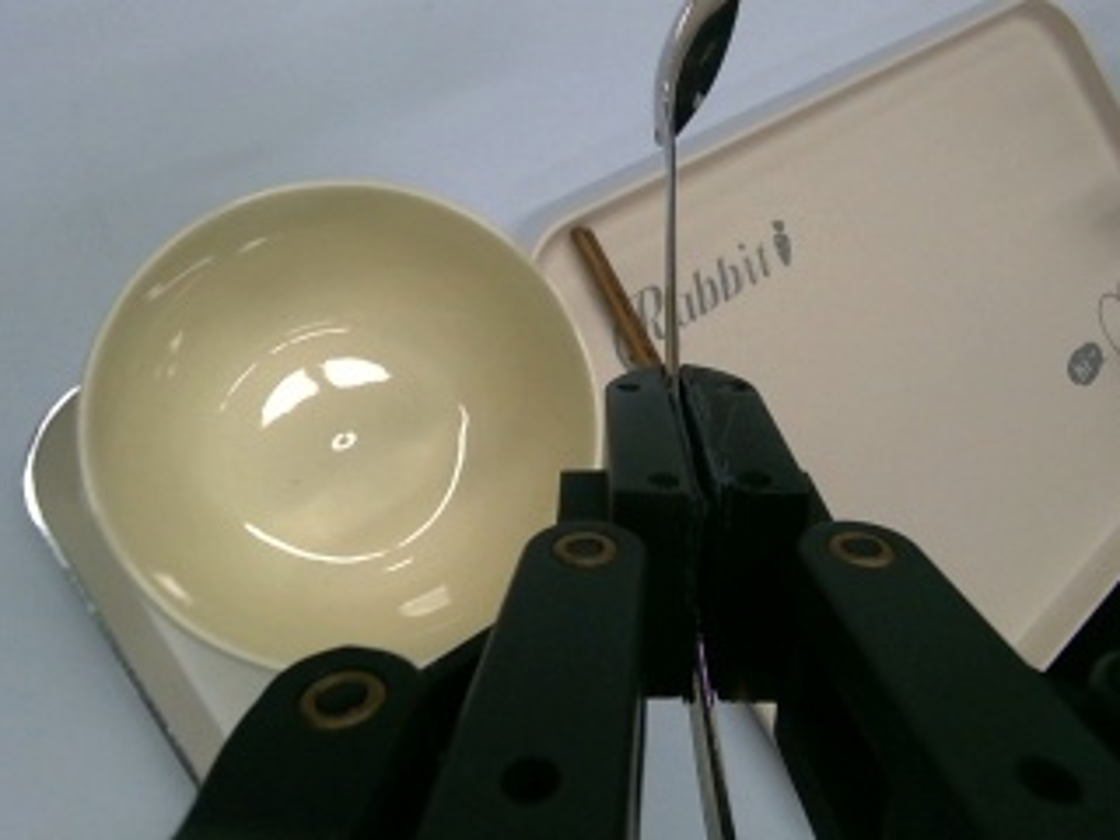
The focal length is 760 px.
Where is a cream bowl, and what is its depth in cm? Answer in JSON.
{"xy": [337, 411], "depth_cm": 23.3}
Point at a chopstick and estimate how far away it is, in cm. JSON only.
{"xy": [628, 313], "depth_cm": 28.5}
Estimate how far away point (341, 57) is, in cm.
26.6
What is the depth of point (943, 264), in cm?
36.2
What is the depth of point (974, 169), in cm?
38.1
